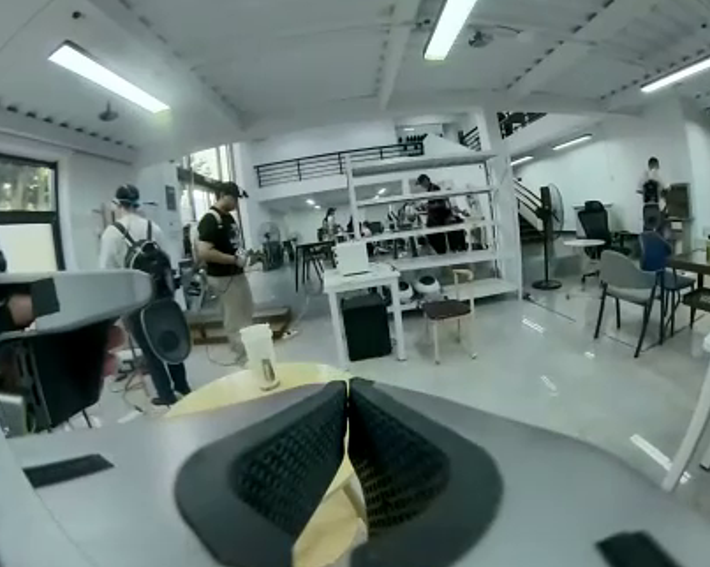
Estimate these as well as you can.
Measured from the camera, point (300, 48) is 1.84 meters away.
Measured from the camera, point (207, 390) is 0.80 meters away.
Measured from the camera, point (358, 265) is 2.24 meters away.
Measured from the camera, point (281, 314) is 3.56 meters away.
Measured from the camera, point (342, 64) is 2.19 meters away.
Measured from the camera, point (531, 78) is 2.43 meters away.
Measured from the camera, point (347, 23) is 1.59 meters away.
